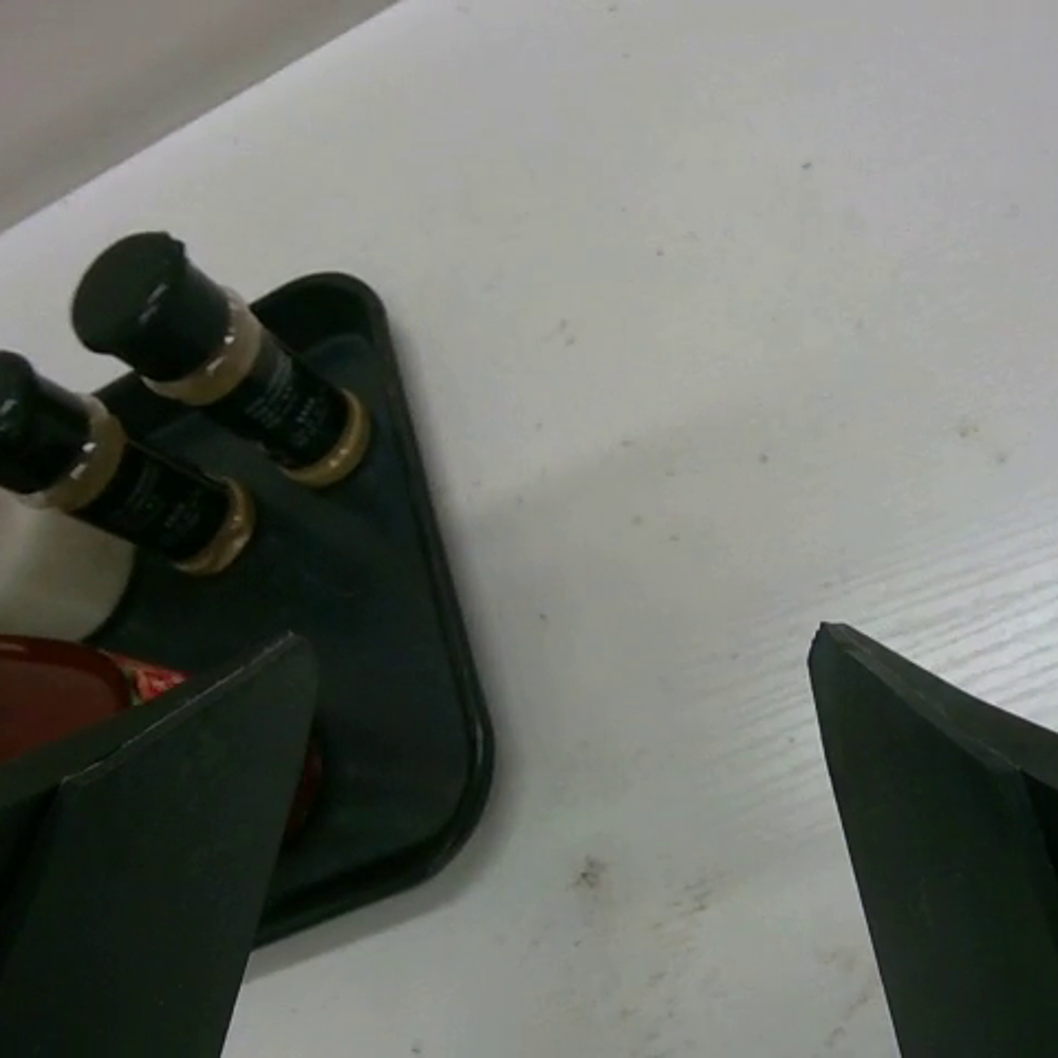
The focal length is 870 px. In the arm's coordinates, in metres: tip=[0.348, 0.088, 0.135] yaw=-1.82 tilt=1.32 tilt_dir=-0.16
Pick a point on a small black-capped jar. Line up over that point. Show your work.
Small black-capped jar: pixel (148, 309)
Spot straight below the gripper: (720, 763)
Offset right in the image ≈ -0.129 m
Offset up in the image ≈ 0.118 m
Image right, in the arm's axes = (cos(yaw), sin(yaw)) = (cos(-1.82), sin(-1.82)) = (-0.247, -0.969)
Image up, in the arm's axes = (-sin(yaw), cos(yaw)) = (0.969, -0.247)
Move = offset right * image right + offset up * image up = -0.129 * (-0.247, -0.969) + 0.118 * (0.969, -0.247) = (0.146, 0.096) m
Goal = tip + move = (0.348, 0.088) + (0.146, 0.096) = (0.494, 0.184) m
Distance to move = sqrt(0.146^2 + 0.096^2) = 0.175 m
Lined up before moving (within 0.02 m)? 0.175 >= 0.02, so no
